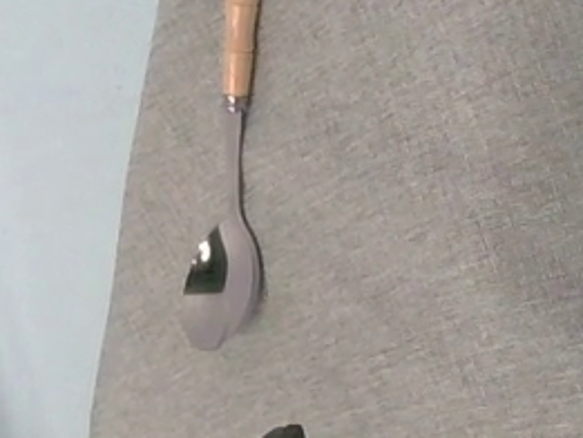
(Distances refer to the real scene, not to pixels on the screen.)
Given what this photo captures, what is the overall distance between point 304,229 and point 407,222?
0.05m

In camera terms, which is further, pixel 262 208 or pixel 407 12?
pixel 262 208

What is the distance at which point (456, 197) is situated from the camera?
10.67 inches

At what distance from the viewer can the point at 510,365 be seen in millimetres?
264

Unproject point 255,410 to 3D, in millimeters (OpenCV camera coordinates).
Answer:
(-14, 76, 350)

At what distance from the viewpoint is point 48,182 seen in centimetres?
44.0

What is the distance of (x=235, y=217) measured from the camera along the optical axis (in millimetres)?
341

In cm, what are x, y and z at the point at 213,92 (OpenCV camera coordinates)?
(-2.8, -4.6, 34.4)

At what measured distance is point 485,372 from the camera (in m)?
0.27

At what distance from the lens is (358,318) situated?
12.04 inches

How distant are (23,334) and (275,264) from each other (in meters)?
0.20

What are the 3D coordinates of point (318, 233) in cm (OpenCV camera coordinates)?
(1.0, 0.5, 31.4)

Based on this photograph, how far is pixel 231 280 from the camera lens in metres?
0.34

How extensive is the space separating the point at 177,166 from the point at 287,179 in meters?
0.06

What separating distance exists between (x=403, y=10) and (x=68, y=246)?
8.79 inches

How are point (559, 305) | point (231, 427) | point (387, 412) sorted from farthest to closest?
point (231, 427)
point (387, 412)
point (559, 305)

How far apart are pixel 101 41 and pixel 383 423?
0.666 ft

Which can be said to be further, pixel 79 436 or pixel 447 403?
pixel 79 436

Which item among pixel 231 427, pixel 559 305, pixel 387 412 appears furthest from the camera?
pixel 231 427

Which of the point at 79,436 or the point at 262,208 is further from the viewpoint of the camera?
the point at 79,436

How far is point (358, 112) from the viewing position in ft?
0.97

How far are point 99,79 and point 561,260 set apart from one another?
0.23 metres

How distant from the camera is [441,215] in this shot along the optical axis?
0.28 meters
